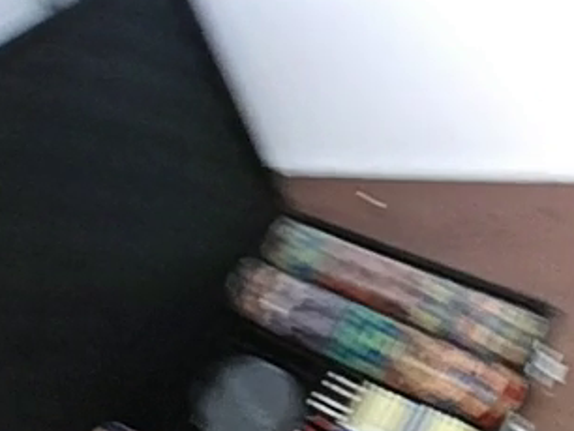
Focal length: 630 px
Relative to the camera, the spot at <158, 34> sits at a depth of 14.7 in.
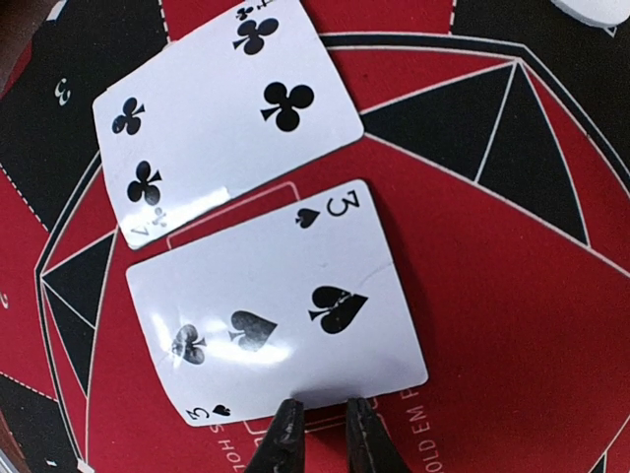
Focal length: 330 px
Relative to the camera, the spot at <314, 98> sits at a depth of 3.4 in.
